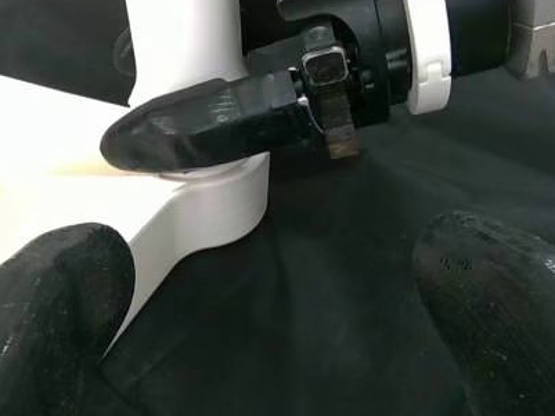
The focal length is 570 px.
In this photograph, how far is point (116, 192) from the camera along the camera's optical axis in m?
0.189

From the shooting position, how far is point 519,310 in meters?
0.075

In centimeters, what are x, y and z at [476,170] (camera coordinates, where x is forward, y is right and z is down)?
(26.0, 8.8, -1.7)

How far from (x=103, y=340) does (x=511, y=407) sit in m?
0.058

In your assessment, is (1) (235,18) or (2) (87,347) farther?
(1) (235,18)

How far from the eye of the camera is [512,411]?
0.074 m

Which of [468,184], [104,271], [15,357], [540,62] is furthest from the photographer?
[468,184]

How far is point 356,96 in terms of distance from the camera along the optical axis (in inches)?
6.55

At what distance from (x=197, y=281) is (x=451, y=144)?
0.143 meters

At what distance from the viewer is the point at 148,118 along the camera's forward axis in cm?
17.3

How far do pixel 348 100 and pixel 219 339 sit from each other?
0.286 feet

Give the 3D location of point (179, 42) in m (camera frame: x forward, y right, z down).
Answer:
(0.173, -0.031, -0.052)

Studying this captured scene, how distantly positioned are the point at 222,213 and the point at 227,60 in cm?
5.6

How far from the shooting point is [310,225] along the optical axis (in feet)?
0.733

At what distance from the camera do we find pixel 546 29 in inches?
6.48

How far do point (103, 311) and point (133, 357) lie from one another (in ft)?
0.341

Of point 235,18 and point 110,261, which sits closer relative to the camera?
point 110,261

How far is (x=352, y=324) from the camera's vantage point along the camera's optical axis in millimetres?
191

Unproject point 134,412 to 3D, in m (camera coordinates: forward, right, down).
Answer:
(0.169, -0.044, 0.063)

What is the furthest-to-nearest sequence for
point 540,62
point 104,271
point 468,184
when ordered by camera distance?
point 468,184, point 540,62, point 104,271

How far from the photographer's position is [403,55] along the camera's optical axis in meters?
0.161

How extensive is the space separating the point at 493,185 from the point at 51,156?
184 millimetres

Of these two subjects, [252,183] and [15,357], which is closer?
[15,357]
